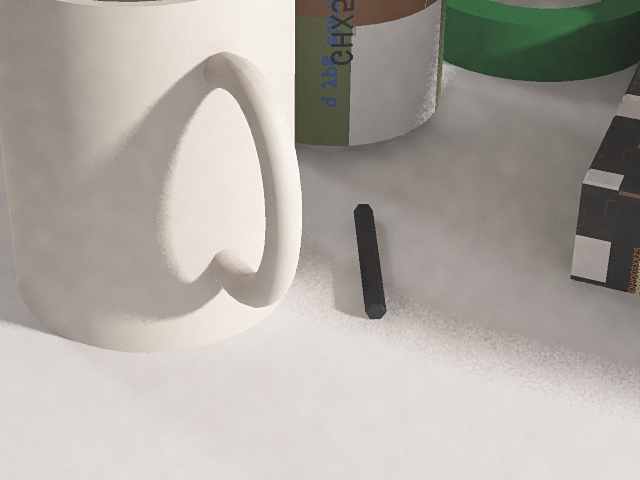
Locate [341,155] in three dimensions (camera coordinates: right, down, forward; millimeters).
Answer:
(8, -30, 567)

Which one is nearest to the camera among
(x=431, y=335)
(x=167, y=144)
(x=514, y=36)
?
(x=167, y=144)

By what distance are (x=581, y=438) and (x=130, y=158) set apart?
0.15m

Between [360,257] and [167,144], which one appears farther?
[360,257]

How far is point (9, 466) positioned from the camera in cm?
43.1

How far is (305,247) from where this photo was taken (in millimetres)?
519

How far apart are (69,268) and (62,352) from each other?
1.09 inches

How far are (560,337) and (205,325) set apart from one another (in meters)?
0.11

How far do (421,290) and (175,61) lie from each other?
0.407ft

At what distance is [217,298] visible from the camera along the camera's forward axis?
46.9 cm

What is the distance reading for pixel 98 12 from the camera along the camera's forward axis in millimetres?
410

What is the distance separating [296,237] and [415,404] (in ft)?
0.22

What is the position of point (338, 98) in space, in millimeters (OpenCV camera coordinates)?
(6, -49, 550)

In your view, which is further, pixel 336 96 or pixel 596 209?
pixel 336 96

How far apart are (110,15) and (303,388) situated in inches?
4.84

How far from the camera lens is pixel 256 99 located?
0.41 metres

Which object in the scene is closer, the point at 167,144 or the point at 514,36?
the point at 167,144

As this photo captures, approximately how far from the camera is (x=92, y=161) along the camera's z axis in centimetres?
43.7

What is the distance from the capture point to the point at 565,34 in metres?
0.60

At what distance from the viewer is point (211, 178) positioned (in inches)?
17.51

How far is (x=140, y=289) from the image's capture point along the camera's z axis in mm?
460

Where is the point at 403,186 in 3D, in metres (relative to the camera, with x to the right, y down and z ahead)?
(0.029, -0.019, 0.551)

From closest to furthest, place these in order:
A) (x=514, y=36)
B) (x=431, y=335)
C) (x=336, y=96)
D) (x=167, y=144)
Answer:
(x=167, y=144)
(x=431, y=335)
(x=336, y=96)
(x=514, y=36)
